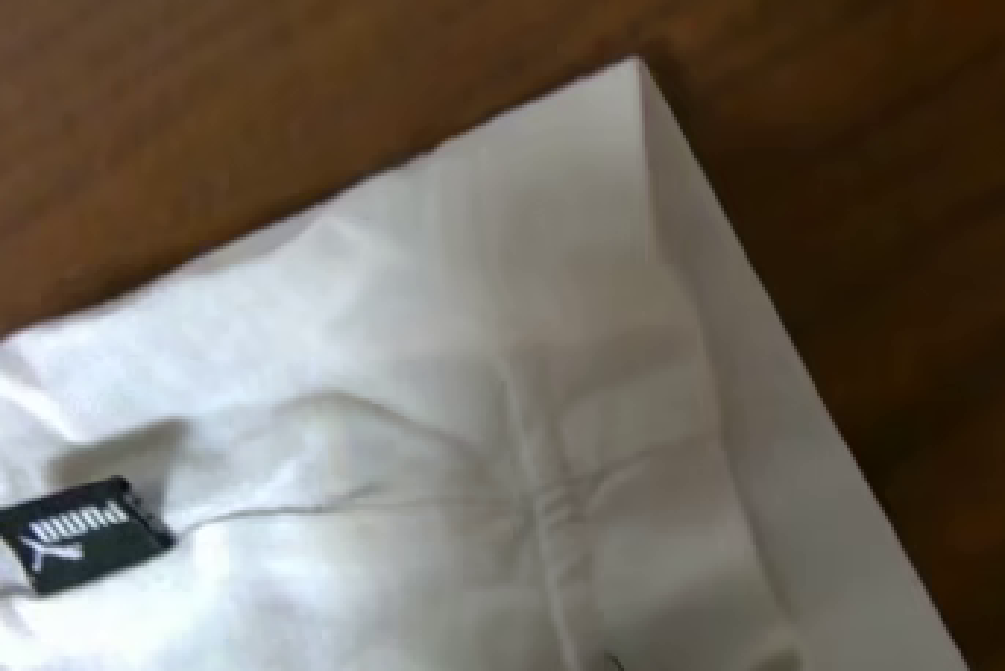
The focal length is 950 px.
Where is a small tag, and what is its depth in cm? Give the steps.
Position in the image: (80, 534)
Endpoints: (16, 555), (144, 512)
Apparent size = √((144 - 16)² + (555 - 512)²) = 135 px
Physical size ≈ 1.6 cm
Depth = focal length × physical size / apparent size = 950 × 1.6 / 135 = 11.3 cm
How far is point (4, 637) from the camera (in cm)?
11.8
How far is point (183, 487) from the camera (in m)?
0.116
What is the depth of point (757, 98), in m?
0.108
